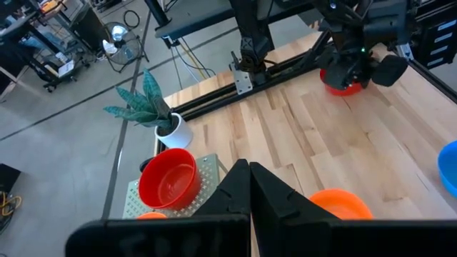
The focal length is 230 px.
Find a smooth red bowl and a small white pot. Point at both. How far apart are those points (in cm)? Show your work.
Smooth red bowl: pixel (168, 188), depth ≈ 47.0 cm
Small white pot: pixel (176, 140), depth ≈ 70.5 cm
Offset across the image ≈ 9.6 cm
Depth offset = 70.5 - 47.0 = 23.5 cm
Straight-line distance = sqrt(offset across the image^2 + depth offset^2) = sqrt(9.6^2 + 23.5^2) = 25.4 cm
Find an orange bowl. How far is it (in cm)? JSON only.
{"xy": [335, 200], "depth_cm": 44.9}
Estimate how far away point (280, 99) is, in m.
0.699
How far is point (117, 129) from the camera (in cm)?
270.9
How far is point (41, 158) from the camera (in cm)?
299.5
